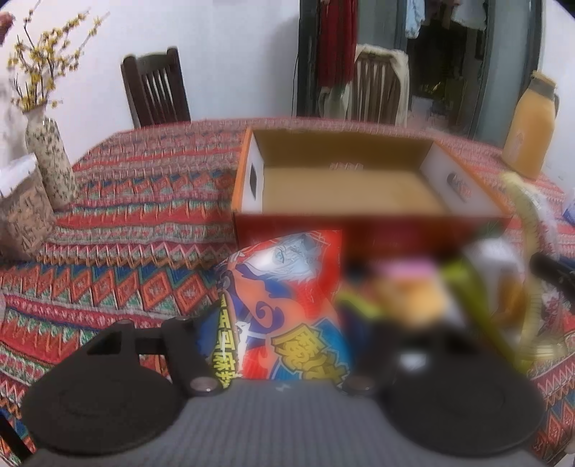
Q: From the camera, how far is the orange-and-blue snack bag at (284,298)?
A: 13.5 cm
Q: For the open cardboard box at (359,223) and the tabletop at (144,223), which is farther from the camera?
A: The tabletop
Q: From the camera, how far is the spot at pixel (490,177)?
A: 46.5 cm
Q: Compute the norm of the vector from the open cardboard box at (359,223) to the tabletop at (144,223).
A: 26.8 cm
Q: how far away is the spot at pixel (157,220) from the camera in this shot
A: 32.7 cm
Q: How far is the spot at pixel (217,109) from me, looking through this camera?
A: 172.0 cm
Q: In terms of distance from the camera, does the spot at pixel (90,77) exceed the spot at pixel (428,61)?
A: No
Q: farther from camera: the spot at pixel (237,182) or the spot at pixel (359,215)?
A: The spot at pixel (237,182)
